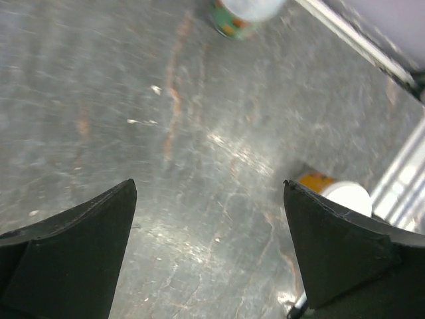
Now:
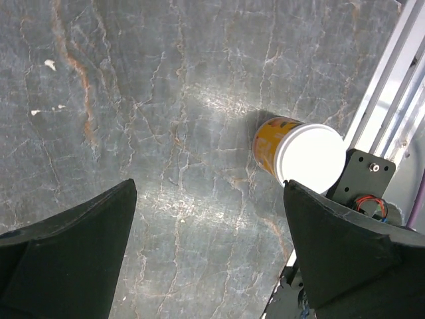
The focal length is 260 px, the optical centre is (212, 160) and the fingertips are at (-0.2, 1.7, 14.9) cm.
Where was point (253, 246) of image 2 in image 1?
[270, 279]
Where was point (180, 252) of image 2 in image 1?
[207, 267]
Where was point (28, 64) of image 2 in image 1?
[141, 86]
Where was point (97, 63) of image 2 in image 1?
[190, 97]
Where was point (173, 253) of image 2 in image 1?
[201, 267]
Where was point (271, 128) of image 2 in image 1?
[312, 178]
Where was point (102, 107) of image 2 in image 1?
[183, 130]
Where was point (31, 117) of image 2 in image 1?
[128, 124]
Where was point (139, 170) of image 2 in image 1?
[195, 187]
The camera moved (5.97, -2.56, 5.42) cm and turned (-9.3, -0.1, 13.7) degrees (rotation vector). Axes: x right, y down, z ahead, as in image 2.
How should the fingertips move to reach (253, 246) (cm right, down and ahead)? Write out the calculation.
Match in image 1: (270, 279)
Lens distortion: small
With the camera's turn undone = (270, 279) rotated by (9.3, 0.1, -13.7) degrees = (288, 216)
Disparity in x = 288 - 253 = 35 px
Pixels from centre = 288 - 212 = 76 px
Depth = (focal length · move right - pixels from centre · move ahead) / disparity = (260 · 5.97 - 76 · 5.42) / 35 = (1552.2 - 411.92) / 35 = 1140.28 / 35 = 32.6 cm
Right of the camera = (x - centre x) · depth / focal length = (253 - 212) · 32.6 / 260 = 5.1 cm
Down from the camera = (y - centre y) · depth / focal length = (246 - 160) · 32.6 / 260 = 10.8 cm
From the fingertips = (right, down, depth) - fingertips = (5.1, 10.8, 32.6) - (-0.2, 1.7, 14.9) = (5.3, 9.1, 17.7) cm
Between the fingers? no
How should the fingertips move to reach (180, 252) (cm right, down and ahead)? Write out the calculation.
Match in image 1: (207, 267)
Lens distortion: small
With the camera's turn undone = (207, 267) rotated by (9.3, 0.1, -13.7) degrees = (227, 219)
Disparity in x = 227 - 180 = 47 px
Pixels from centre = 227 - 212 = 15 px
Depth = (focal length · move right - pixels from centre · move ahead) / disparity = (260 · 5.97 - 15 · 5.42) / 47 = (1552.2 - 81.3) / 47 = 1470.9 / 47 = 31.3 cm
Right of the camera = (x - centre x) · depth / focal length = (180 - 212) · 31.3 / 260 = -3.9 cm
Down from the camera = (y - centre y) · depth / focal length = (252 - 160) · 31.3 / 260 = 11.1 cm
From the fingertips = (right, down, depth) - fingertips = (-3.9, 11.1, 31.3) - (-0.2, 1.7, 14.9) = (-3.7, 9.4, 16.4) cm
Between the fingers? no
